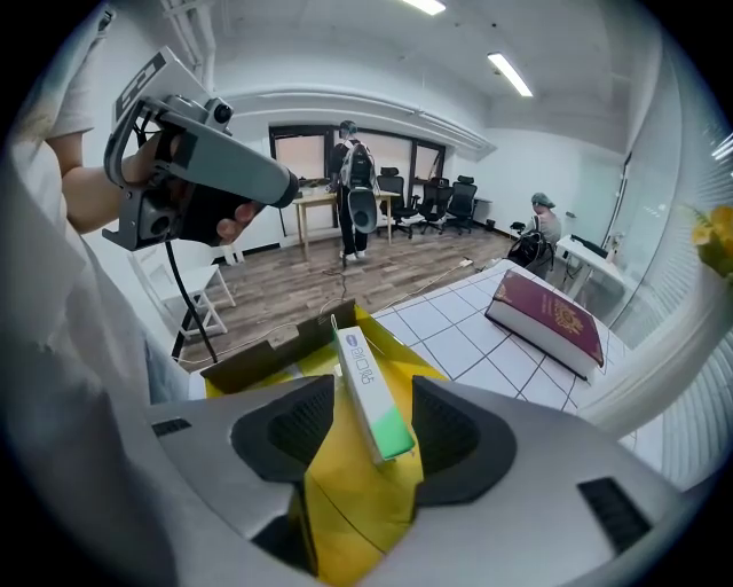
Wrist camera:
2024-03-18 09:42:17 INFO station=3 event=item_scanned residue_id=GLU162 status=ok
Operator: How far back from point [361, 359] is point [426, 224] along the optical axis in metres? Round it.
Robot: about 3.0 m
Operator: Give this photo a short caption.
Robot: Gripper over a small box in an office
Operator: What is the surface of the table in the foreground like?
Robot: White square tiles with dark lines
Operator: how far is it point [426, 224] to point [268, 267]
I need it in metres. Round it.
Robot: about 2.8 m
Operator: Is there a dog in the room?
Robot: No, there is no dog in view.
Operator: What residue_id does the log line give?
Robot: GLU162
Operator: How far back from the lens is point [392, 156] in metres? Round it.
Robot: about 2.7 m
